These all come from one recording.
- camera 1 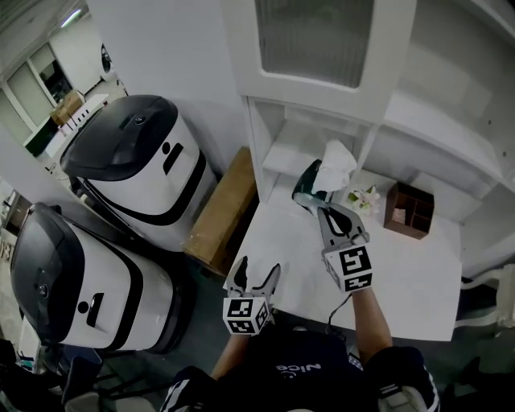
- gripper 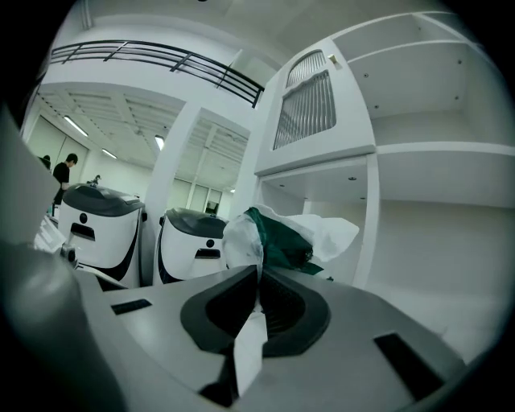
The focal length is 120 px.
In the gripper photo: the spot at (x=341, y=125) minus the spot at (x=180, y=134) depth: -96 centimetres
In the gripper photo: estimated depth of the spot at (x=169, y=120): 160 centimetres
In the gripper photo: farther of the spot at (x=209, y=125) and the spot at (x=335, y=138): the spot at (x=209, y=125)
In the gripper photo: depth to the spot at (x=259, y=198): 34 centimetres
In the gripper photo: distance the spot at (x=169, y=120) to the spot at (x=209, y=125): 80 centimetres
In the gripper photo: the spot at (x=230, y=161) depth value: 294 centimetres
